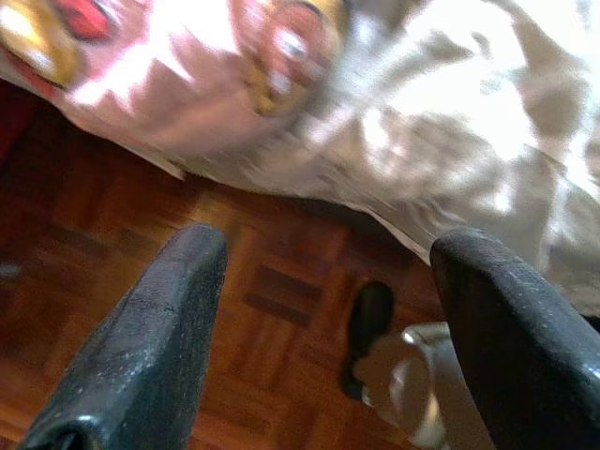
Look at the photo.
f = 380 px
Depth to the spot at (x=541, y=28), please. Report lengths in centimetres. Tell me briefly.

It's about 22.8cm away.

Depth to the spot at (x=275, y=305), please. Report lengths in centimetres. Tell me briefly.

It's about 66.9cm away.

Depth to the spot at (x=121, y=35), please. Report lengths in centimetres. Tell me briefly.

It's about 19.6cm away.

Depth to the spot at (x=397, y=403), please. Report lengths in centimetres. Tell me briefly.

It's about 33.6cm away.

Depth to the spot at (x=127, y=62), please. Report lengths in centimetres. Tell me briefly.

It's about 20.0cm away.

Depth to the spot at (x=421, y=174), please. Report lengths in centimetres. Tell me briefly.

It's about 25.5cm away.

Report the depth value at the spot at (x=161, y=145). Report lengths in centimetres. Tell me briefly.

Estimated at 24.7cm.

